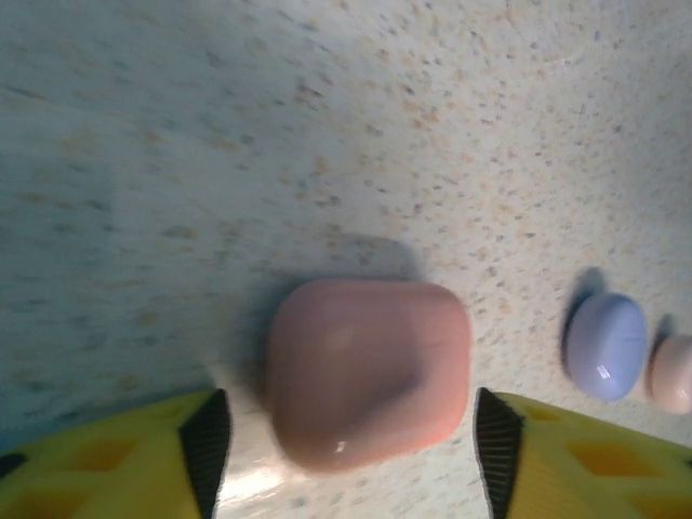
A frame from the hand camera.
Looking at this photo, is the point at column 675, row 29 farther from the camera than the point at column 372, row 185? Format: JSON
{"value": true}
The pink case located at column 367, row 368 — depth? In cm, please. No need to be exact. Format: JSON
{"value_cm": 9}
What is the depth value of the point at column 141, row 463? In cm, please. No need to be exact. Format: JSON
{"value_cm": 6}
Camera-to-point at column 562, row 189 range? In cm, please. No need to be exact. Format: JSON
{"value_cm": 18}
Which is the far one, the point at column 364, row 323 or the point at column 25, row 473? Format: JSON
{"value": "point at column 364, row 323"}
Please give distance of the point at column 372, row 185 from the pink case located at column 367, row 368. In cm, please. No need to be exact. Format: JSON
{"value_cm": 5}
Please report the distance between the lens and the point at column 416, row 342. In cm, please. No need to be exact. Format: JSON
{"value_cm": 10}
